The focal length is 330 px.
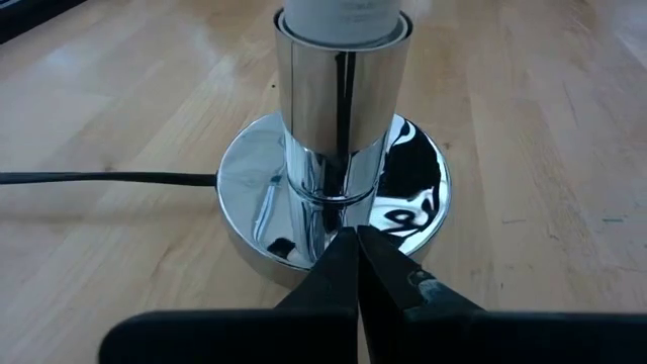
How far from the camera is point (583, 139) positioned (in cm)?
18.8

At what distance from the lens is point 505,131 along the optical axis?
190 millimetres

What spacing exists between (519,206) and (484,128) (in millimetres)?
57

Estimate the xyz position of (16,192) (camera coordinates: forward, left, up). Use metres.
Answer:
(0.151, 0.144, -0.004)

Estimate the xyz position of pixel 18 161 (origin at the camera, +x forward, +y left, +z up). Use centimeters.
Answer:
(16.7, 15.8, 1.2)

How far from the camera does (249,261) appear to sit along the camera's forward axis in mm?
127

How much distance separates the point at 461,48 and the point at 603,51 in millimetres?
113

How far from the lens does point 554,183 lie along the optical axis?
0.17 metres

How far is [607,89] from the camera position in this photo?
0.731ft

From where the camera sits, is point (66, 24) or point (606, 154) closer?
point (606, 154)

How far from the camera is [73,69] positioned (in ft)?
0.75

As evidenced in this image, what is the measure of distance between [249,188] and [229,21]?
0.22 m

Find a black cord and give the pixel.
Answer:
(101,176)

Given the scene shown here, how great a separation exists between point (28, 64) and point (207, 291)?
0.24 m

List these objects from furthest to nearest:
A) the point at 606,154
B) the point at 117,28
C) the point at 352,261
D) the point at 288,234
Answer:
the point at 117,28 > the point at 606,154 > the point at 288,234 > the point at 352,261

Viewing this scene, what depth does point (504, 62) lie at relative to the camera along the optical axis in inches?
9.60

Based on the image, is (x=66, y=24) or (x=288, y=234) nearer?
(x=288, y=234)

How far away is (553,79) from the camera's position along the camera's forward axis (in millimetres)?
229
